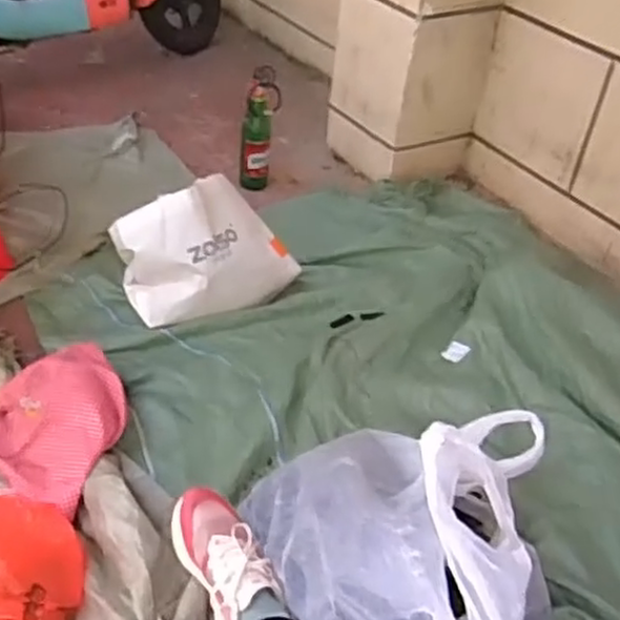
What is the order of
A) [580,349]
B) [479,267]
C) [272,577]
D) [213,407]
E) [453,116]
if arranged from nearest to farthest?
1. [272,577]
2. [213,407]
3. [580,349]
4. [479,267]
5. [453,116]

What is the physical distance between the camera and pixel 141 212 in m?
1.334

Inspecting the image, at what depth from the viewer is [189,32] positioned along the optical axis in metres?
2.721

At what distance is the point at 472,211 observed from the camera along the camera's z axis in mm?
1796

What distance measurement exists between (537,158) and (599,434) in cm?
84.1

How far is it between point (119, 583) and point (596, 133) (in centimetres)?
131.9

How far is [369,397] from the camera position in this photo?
1.324m

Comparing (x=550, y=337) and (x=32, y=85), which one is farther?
(x=32, y=85)

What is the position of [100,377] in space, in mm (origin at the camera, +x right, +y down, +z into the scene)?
(-336, 109, 1179)

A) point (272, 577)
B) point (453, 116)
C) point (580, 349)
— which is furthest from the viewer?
point (453, 116)

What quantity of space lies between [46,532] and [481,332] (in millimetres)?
869

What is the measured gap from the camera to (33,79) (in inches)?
100.79

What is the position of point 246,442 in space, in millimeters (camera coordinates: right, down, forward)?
(-101, 211, 1171)

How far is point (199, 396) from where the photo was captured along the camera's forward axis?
1296 mm

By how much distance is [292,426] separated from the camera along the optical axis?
122.4 centimetres

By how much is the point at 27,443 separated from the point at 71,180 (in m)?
0.903

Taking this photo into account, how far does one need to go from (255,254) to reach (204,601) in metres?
0.682

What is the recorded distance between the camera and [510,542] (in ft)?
2.797

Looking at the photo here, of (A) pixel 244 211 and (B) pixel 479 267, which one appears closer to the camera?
(A) pixel 244 211

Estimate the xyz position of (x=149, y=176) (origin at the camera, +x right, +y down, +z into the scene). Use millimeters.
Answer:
(-418, -347, 1952)

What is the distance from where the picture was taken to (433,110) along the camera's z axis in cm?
186.3

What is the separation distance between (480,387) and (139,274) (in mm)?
657

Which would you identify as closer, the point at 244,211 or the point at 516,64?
the point at 244,211
